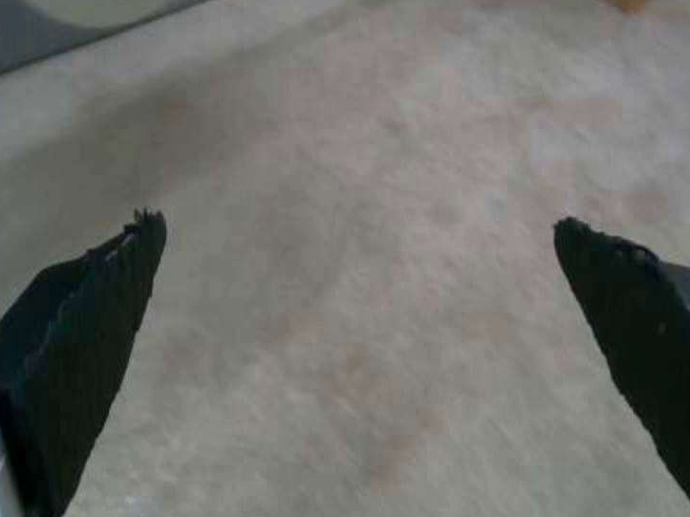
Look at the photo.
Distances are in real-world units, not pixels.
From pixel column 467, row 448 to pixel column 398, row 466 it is 5 centimeters.
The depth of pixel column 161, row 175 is 48 centimeters.
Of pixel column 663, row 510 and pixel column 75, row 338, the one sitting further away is pixel column 663, row 510.
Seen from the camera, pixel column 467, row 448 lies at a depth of 35 centimeters.
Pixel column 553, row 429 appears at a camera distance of 36 centimeters.
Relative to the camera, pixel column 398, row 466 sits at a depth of 34 centimeters.
